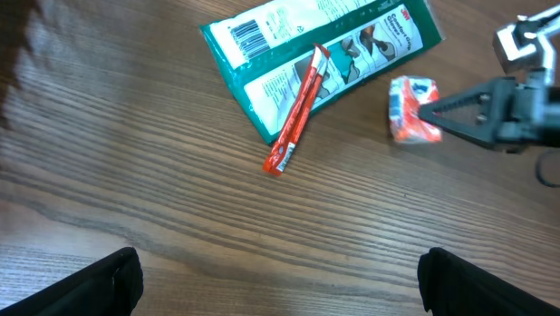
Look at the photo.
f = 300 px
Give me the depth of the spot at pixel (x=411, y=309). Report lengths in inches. 14.3
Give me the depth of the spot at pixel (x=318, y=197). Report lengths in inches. 13.4
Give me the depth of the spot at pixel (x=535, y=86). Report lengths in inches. 9.6
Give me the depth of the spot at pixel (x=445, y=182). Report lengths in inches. 15.2
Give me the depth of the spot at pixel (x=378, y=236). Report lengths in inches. 14.1
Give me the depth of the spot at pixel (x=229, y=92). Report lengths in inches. 12.6
